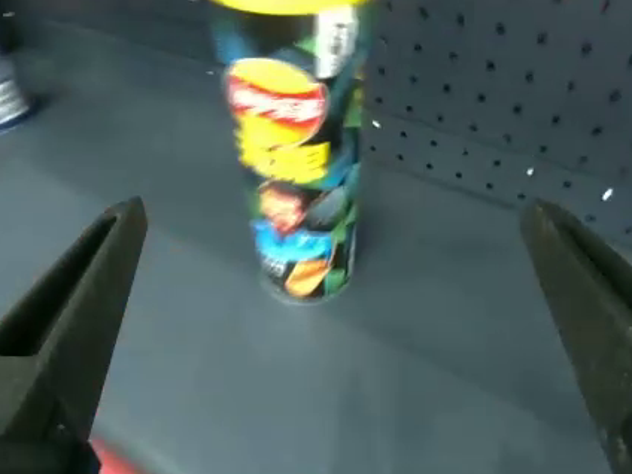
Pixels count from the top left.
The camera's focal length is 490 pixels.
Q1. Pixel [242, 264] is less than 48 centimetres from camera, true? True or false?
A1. True

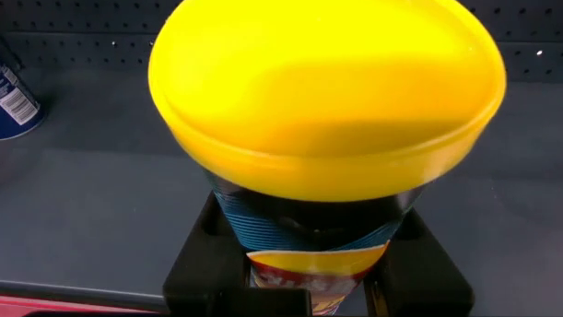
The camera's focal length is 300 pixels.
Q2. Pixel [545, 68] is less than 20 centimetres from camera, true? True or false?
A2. False

